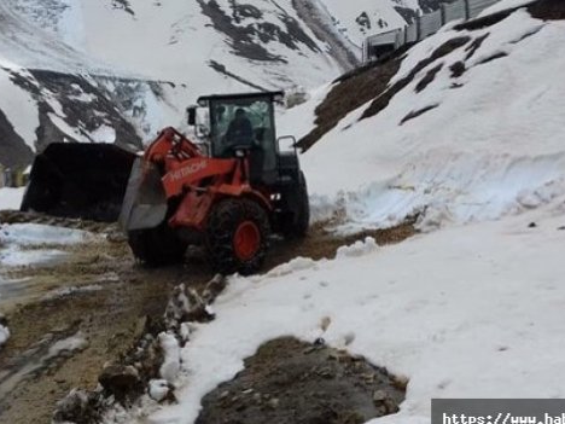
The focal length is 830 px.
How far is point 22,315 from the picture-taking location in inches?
364

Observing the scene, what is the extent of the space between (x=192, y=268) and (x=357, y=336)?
5139 mm

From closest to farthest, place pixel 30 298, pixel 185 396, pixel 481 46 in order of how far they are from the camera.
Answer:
1. pixel 185 396
2. pixel 30 298
3. pixel 481 46

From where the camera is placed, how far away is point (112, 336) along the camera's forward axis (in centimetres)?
810

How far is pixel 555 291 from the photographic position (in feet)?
21.7

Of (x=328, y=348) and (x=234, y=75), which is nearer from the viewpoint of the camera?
(x=328, y=348)

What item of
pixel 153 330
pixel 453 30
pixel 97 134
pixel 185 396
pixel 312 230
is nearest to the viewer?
pixel 185 396

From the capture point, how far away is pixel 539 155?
44.7 feet

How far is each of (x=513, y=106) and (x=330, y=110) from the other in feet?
37.8

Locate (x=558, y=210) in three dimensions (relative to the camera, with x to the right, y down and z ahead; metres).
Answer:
(3.64, -0.02, 11.17)

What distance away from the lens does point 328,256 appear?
11.2 metres

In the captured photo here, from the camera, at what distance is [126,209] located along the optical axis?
10744mm

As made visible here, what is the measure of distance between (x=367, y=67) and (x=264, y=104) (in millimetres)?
18927

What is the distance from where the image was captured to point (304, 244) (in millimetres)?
12574

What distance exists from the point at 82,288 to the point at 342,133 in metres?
12.0

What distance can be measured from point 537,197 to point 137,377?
770 centimetres

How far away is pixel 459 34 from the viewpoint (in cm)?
2323

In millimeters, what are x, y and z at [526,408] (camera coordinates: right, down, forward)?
(1286, 1037, 4445)

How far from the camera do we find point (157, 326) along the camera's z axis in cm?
754

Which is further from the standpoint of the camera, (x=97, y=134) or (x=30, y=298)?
(x=97, y=134)

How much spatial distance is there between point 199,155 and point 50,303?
2843 mm

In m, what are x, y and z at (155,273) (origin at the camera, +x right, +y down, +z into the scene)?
(-1.75, 0.85, 11.34)

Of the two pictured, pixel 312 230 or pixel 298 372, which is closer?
pixel 298 372
